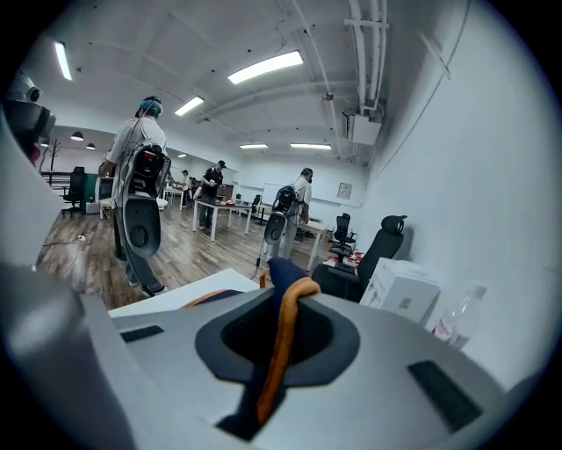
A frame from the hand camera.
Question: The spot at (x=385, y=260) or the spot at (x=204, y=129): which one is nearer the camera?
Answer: the spot at (x=385, y=260)

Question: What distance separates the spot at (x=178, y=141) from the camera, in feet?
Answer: 11.0 feet

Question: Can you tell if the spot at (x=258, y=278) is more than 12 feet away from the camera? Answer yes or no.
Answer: no

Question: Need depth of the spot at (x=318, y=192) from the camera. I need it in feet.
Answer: 16.1 feet

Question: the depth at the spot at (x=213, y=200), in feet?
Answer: 8.8 feet

